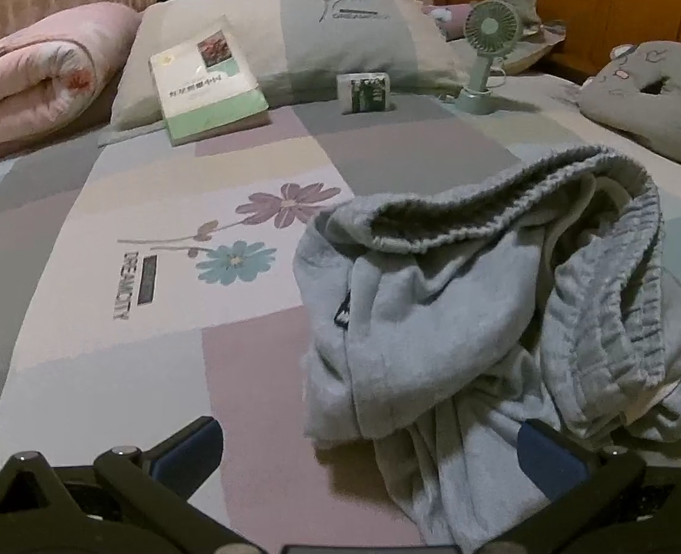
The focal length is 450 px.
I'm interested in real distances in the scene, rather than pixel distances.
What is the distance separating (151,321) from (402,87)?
652mm

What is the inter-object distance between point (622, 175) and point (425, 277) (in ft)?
0.441

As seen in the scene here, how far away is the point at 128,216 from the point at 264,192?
162 millimetres

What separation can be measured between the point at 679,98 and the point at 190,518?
88.2cm

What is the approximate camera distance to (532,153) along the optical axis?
1.899ft

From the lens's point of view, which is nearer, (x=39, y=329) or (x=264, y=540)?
(x=264, y=540)

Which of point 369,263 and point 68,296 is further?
point 68,296

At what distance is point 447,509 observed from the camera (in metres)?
0.177

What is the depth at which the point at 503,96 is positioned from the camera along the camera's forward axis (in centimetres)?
81.7

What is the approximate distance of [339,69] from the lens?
76.5 cm

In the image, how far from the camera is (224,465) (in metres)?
0.234

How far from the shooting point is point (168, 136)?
2.232 feet

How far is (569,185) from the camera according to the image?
22.9 centimetres

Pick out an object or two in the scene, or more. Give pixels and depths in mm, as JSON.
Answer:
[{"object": "patchwork bedsheet", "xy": [89, 390], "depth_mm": 278}]

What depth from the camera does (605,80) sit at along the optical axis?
0.720 meters

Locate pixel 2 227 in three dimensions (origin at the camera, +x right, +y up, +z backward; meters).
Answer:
(-0.477, 0.081, -0.507)

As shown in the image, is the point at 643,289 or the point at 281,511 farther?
the point at 281,511

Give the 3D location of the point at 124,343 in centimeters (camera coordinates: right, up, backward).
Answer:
(-16.6, -4.8, -31.8)
